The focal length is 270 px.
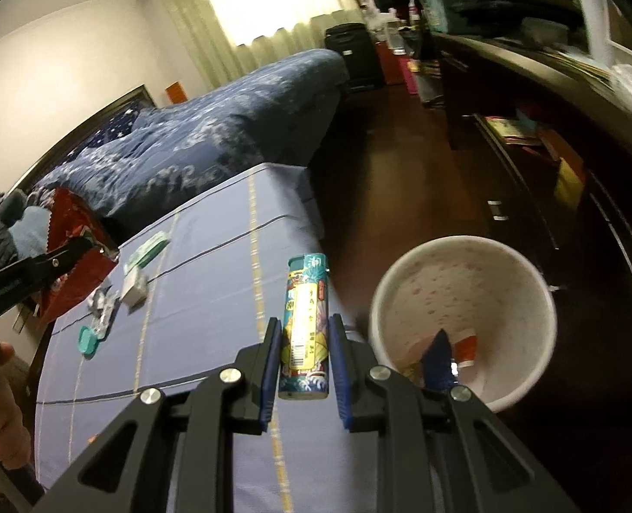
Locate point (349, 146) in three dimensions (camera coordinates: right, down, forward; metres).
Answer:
(0.205, -0.658, 1.501)

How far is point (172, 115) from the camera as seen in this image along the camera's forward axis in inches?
72.57

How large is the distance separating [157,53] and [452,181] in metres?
3.573

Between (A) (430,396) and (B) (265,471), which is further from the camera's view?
(B) (265,471)

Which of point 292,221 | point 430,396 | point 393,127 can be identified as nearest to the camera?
point 430,396

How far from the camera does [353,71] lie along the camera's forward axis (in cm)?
210.7

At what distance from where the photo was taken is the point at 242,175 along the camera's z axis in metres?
0.450

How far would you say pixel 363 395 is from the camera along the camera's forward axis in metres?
0.072

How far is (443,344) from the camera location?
422mm

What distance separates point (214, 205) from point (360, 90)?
8.204 ft

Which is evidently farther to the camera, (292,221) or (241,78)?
(241,78)

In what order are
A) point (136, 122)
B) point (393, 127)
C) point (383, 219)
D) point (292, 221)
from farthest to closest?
point (136, 122) → point (393, 127) → point (383, 219) → point (292, 221)

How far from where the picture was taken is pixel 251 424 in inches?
2.42

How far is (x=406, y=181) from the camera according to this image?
1.117 m

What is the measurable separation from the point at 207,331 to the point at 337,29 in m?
2.794

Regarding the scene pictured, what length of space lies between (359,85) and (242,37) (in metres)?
1.517

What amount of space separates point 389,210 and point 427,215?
157 millimetres

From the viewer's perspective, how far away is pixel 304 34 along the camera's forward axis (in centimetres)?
211.5

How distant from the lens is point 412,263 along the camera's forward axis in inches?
12.74

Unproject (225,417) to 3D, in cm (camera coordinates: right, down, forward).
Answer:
(-2.4, 4.4, 6.0)

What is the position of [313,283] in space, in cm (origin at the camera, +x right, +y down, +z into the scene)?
(-0.1, 1.4, 13.6)

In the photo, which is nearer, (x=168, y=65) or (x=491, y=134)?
(x=491, y=134)

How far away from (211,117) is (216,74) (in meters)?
2.929
